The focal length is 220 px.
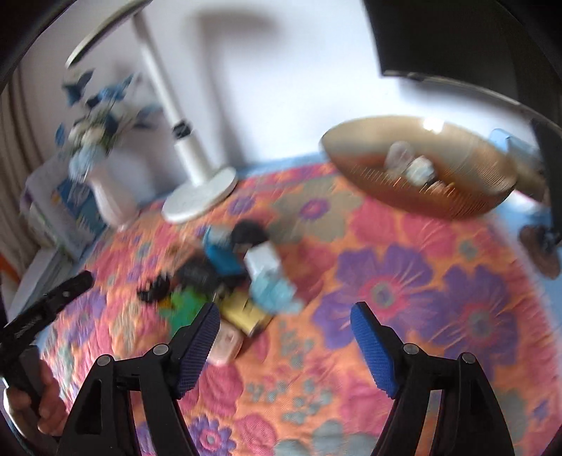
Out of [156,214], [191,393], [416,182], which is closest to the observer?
[191,393]

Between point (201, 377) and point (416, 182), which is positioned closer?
point (201, 377)

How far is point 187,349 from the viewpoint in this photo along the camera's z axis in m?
0.070

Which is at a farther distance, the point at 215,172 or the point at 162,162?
the point at 162,162

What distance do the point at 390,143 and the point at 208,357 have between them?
390 millimetres

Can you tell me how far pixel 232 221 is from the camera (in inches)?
11.35

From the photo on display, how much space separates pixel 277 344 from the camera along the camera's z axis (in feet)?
0.505

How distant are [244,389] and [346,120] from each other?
45.2cm

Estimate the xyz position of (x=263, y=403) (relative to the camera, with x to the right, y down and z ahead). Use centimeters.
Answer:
(-1.4, 10.7, 12.2)

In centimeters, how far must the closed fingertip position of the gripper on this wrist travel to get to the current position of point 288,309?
3.7

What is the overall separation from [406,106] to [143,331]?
568 millimetres

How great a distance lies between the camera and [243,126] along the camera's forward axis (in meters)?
0.387

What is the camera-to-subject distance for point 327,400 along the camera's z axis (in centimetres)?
11.4

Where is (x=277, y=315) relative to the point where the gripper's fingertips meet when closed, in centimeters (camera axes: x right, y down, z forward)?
(-0.6, 1.9, 4.3)

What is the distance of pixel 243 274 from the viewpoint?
0.200m

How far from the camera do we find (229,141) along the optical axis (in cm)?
41.1

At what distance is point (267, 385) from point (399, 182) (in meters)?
0.178

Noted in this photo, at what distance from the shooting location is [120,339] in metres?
0.184

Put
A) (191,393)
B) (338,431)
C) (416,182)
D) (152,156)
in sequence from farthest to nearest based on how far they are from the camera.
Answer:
(152,156) → (416,182) → (191,393) → (338,431)

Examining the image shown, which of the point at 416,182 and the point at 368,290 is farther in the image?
the point at 416,182

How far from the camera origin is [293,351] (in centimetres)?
14.7

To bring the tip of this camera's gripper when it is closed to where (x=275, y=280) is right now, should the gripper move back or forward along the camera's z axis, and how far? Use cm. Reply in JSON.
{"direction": "forward", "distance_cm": 3.9}

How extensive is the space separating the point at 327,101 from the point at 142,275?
0.435 m

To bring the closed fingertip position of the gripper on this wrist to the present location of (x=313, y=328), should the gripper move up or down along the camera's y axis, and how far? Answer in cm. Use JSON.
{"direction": "down", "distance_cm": 2.5}

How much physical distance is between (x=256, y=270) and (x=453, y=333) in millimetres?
170

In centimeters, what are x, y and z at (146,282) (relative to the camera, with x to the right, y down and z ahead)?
(-18.2, 4.5, 24.5)

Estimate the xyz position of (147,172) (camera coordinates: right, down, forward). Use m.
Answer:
(-0.353, -0.196, 0.457)
